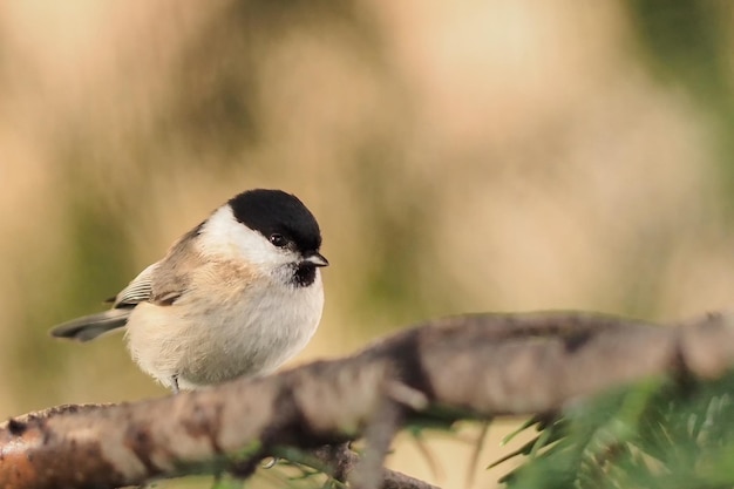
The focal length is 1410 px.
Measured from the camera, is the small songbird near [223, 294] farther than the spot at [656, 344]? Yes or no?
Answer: yes
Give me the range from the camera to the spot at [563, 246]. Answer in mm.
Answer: 446 mm
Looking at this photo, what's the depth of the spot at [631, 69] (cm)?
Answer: 42.6 cm
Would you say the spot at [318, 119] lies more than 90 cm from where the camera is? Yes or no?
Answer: no
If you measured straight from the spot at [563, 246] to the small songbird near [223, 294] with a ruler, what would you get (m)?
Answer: 0.116 m
